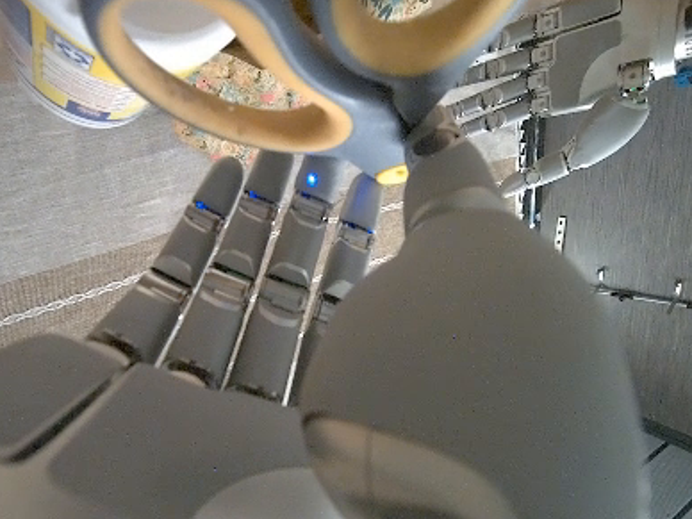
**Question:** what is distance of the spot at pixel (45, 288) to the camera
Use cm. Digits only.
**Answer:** 60.1

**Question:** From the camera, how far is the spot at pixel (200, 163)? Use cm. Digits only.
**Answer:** 71.8

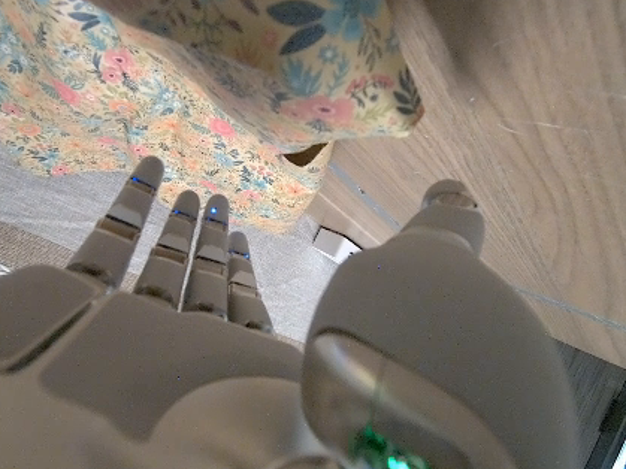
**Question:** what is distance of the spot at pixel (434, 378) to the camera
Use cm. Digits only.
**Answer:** 4.9

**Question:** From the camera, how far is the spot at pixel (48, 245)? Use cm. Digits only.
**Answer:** 39.5

